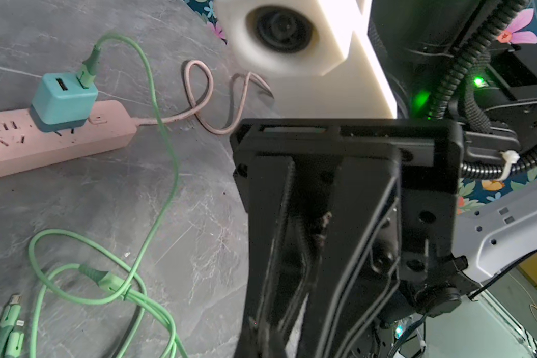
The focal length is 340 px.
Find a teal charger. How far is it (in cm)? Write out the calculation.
Pixel: (63, 100)
Edge pixels: (51, 131), (75, 73)
Span in the image = √((75 - 51)² + (131 - 73)²) = 63 px
True span ≈ 5.3 cm
Distance = focal length × true span / span in the image = 340 × 5.3 / 63 = 28.6 cm
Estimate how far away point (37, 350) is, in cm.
23.6
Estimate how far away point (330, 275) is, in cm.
11.8
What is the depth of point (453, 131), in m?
0.125
